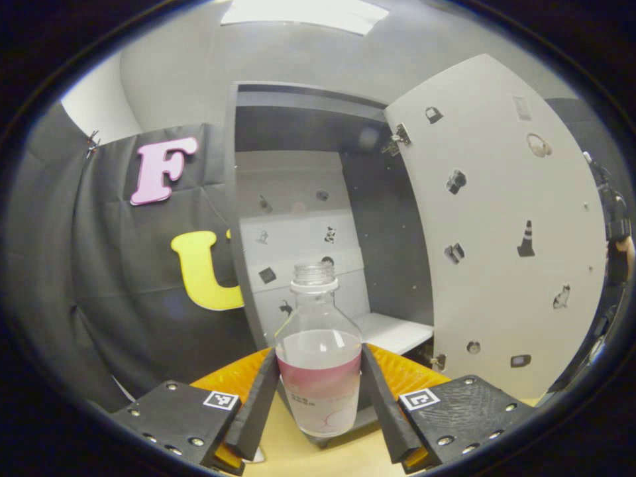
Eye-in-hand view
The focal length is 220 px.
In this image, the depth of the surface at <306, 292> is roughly 12.5cm.
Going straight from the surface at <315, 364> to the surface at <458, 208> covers 38.1cm.
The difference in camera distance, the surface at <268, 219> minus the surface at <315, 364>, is 49.8cm.
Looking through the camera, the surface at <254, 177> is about 61.1cm away.
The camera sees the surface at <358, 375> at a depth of 12.1cm.
